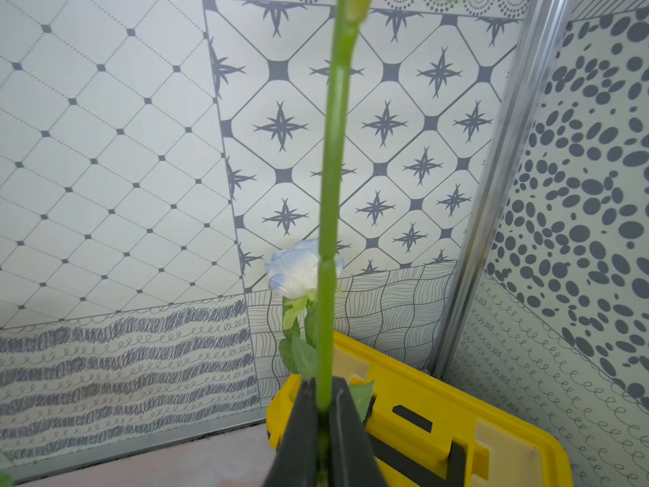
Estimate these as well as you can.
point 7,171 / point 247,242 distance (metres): 0.258
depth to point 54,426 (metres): 0.445
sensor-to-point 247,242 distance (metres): 0.385
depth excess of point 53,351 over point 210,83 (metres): 0.095
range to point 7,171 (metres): 0.279
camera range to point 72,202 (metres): 0.307
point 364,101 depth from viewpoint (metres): 0.340
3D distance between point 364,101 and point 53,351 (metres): 0.537
